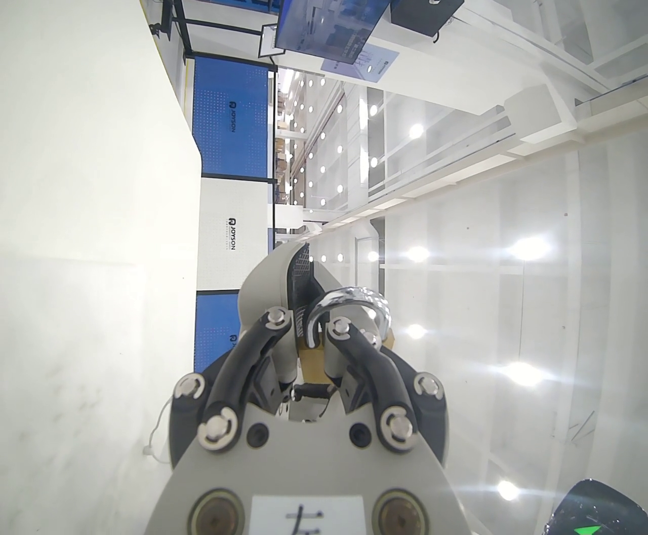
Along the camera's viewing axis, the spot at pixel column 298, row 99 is 8.41 m out.
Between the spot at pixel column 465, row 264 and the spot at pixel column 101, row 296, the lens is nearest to the spot at pixel column 101, row 296.
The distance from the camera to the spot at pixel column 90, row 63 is 0.16 m.
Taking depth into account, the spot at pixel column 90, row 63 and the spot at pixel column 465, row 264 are 6.63 m apart.
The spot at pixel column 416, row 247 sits 6.90 m from the camera.
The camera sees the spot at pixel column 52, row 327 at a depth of 0.14 m.
